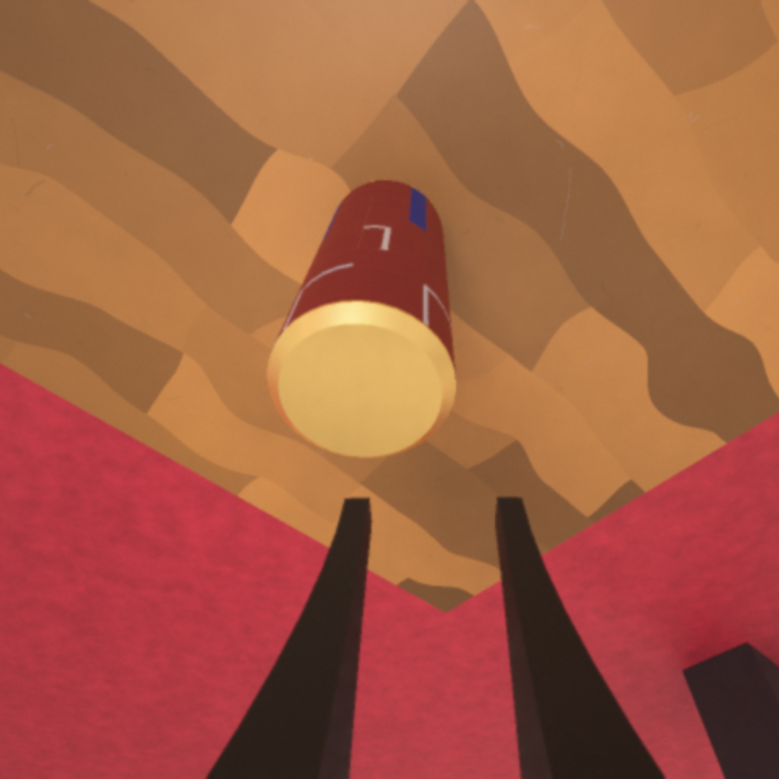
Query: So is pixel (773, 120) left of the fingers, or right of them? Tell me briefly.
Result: Pretty sure it's right.
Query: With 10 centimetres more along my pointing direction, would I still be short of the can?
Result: No.
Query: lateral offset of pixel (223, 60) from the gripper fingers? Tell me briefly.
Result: It comes to 8 centimetres left.
